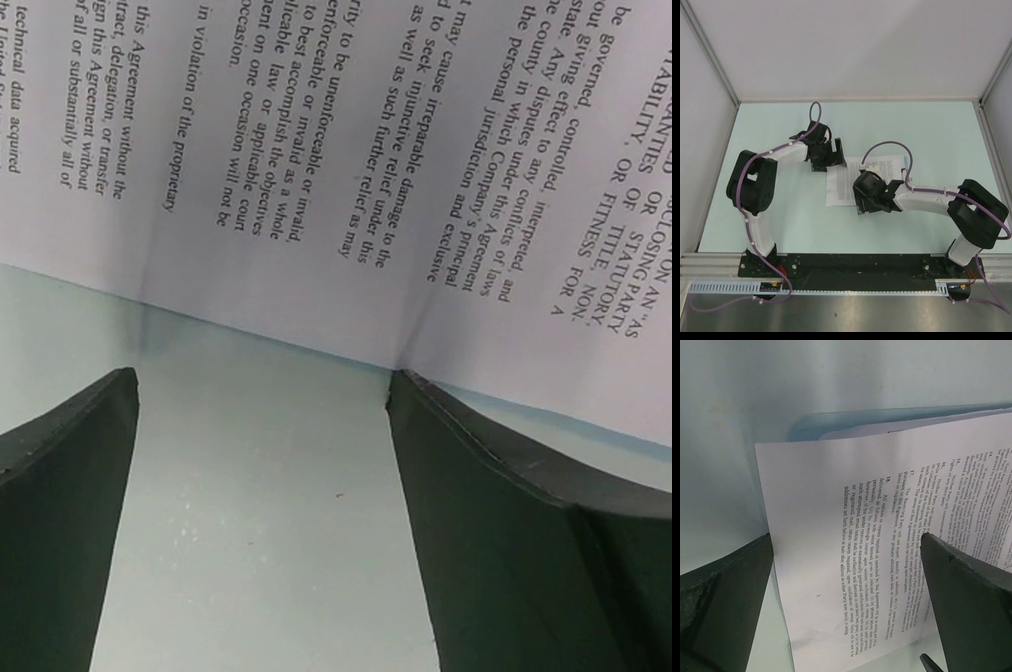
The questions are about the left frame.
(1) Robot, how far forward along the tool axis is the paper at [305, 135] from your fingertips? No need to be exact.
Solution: 1 inch
